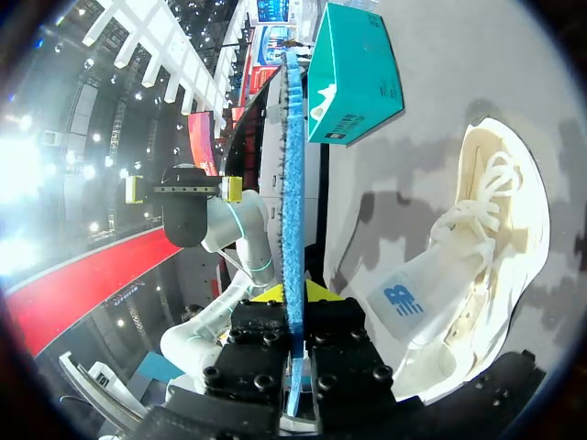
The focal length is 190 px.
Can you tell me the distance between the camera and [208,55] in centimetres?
564.0

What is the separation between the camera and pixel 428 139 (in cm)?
24.0

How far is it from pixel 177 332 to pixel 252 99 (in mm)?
2855

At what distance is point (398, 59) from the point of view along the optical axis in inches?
10.48

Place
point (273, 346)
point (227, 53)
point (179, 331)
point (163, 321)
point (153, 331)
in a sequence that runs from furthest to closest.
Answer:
point (227, 53), point (163, 321), point (153, 331), point (179, 331), point (273, 346)

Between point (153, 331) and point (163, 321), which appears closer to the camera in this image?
point (153, 331)

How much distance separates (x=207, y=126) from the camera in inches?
233.31

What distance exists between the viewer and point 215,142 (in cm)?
611.8

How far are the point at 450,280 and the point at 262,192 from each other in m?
2.579

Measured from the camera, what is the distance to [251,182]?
2648mm

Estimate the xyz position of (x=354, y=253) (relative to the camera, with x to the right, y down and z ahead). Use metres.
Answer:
(0.173, 0.129, 0.568)

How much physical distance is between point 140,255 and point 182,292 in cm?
273.4

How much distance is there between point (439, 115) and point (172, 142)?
7.365 meters

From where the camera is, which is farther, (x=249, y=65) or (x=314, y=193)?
(x=249, y=65)

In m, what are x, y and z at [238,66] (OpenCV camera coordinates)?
(-2.470, -6.054, 6.206)

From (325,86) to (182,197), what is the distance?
0.622 m

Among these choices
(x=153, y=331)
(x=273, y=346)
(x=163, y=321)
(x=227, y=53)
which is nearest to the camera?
(x=273, y=346)

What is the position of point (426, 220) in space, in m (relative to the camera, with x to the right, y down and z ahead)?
(0.202, 0.015, 0.257)

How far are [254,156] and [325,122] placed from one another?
232.9 centimetres

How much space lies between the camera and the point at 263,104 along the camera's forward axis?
245.1cm

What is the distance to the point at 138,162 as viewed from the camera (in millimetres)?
4102

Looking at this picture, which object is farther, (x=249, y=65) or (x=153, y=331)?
(x=249, y=65)

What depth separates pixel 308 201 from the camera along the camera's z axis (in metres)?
2.649
